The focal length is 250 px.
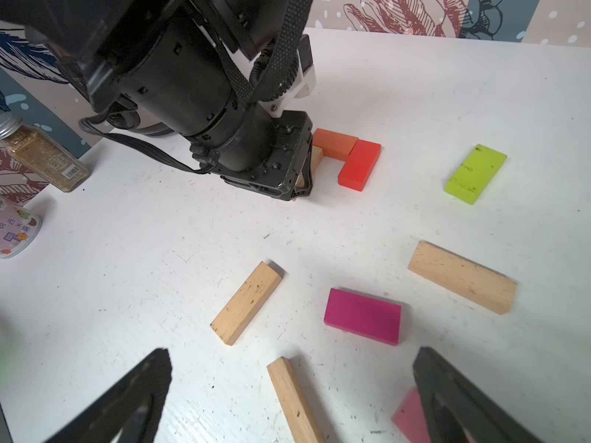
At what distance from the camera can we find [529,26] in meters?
0.37

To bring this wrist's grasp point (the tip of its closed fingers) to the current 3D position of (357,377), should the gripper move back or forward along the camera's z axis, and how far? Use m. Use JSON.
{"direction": "forward", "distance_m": 0.108}

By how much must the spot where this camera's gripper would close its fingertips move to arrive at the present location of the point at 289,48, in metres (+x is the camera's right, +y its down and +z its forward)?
(-0.003, -0.137, 0.038)

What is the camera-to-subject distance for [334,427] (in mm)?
191

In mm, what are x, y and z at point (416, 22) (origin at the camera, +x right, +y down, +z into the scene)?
(216, -332, 443)

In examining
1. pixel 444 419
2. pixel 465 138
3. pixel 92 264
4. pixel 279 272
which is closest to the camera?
pixel 444 419

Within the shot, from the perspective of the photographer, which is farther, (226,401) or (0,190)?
(0,190)

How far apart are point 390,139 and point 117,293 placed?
379 mm

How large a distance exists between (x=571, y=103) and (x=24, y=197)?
86.8 cm

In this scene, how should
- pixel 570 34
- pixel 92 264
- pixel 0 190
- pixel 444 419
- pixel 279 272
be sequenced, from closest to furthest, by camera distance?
pixel 444 419 → pixel 279 272 → pixel 92 264 → pixel 570 34 → pixel 0 190

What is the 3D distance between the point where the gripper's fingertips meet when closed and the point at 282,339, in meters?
0.14

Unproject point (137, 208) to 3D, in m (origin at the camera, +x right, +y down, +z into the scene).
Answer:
(-0.230, -0.017, 0.359)

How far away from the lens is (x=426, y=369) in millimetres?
89

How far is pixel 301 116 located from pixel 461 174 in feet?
0.58

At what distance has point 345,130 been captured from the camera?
1.135ft

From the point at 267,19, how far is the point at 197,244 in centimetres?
23.7

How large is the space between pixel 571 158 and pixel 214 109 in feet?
1.14

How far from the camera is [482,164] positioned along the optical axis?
257 mm

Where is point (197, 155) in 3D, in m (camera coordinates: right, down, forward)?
(-0.074, -0.047, 0.188)

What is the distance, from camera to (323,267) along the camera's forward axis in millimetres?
256

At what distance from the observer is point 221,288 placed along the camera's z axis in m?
0.27

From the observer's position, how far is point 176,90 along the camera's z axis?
0.451 feet

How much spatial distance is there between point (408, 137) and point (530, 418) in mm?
267

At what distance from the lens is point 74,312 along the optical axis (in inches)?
11.54

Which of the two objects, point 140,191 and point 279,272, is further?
point 140,191

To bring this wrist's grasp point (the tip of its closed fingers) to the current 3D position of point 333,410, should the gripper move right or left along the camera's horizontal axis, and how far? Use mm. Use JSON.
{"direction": "right", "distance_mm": 30}
